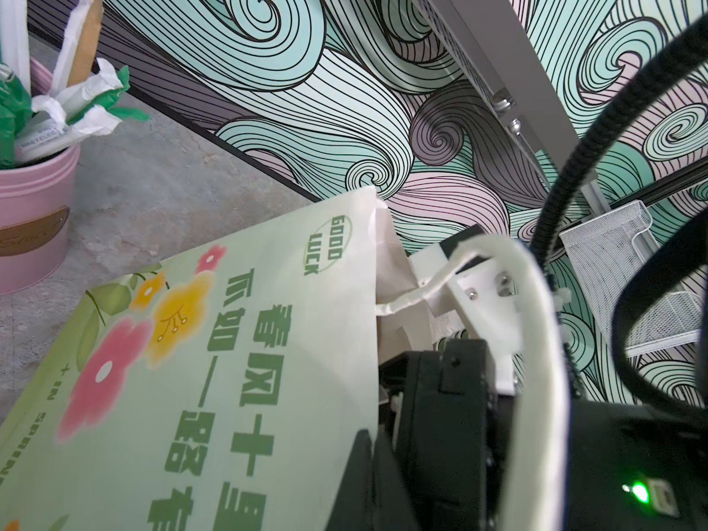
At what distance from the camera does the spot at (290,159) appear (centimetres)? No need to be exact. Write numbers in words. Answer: fifty-seven centimetres
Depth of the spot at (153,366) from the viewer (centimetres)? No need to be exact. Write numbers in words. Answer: eighteen centimetres
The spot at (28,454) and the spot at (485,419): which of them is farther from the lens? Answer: the spot at (28,454)
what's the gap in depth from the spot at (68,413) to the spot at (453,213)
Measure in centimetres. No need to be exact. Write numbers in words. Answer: fifty centimetres
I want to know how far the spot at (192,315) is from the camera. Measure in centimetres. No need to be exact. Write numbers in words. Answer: eighteen centimetres
